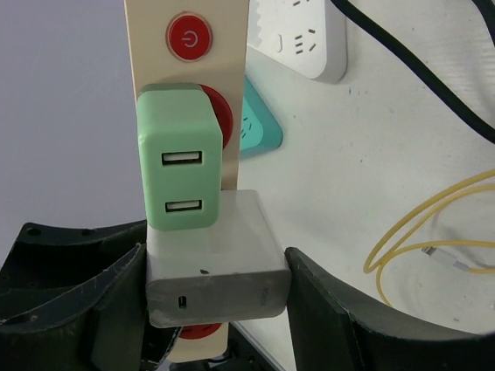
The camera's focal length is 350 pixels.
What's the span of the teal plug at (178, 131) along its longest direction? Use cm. 5.5
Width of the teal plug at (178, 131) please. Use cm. 2.7
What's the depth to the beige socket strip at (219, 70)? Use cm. 13.5
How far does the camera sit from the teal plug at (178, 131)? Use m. 0.108
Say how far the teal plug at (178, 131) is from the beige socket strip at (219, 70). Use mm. 44
